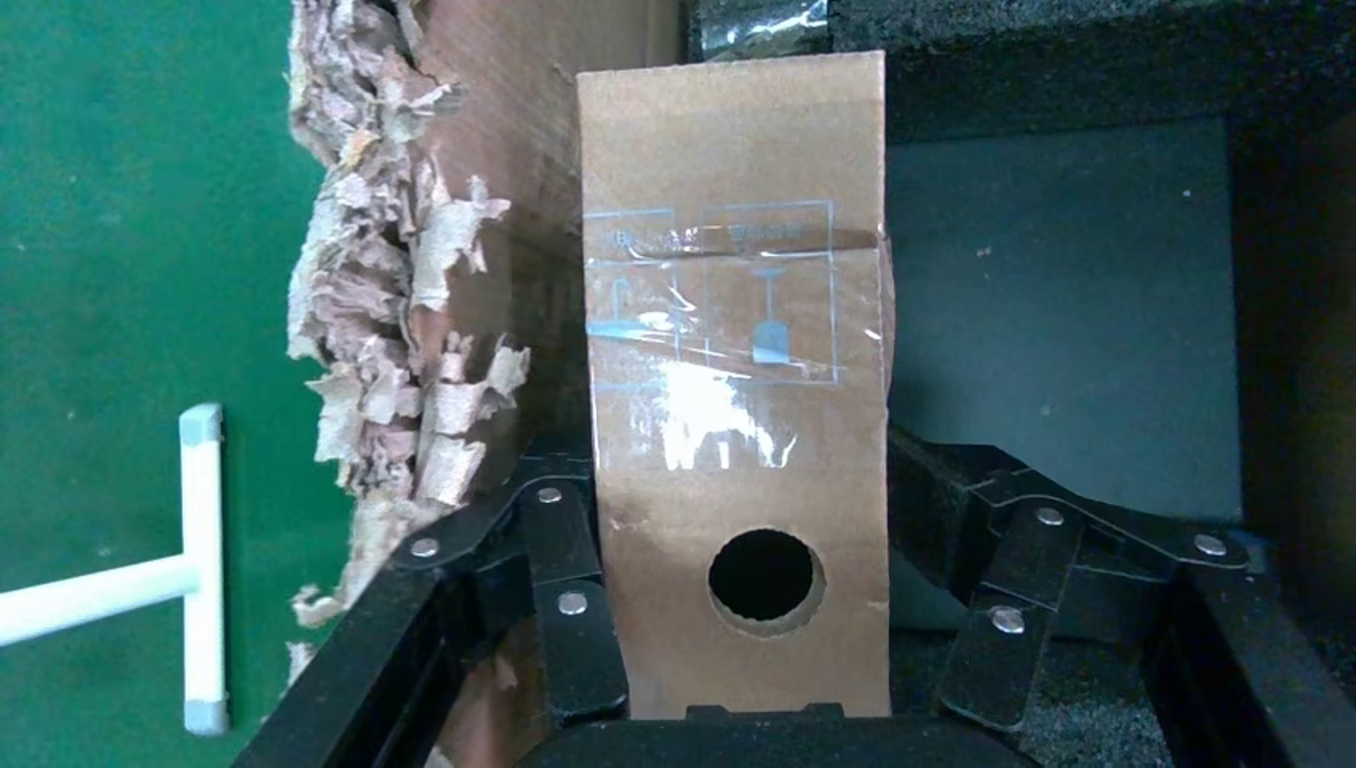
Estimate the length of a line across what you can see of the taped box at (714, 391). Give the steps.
Physical size: about 5.3 cm
Endpoints: (592, 397), (888, 384)
Size in the image = sqrt((888 - 592)^2 + (397 - 384)^2) = 296 px
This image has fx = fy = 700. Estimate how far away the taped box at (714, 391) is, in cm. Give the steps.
Depth = focal length * physical size / size in the image = 700 * 5.3 / 296 = 12.5 cm
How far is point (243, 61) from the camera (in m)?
0.356
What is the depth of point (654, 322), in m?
0.126
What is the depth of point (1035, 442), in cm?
31.1
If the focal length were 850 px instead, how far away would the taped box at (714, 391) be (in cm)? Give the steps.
Depth = focal length * physical size / size in the image = 850 * 5.3 / 296 = 15.2 cm
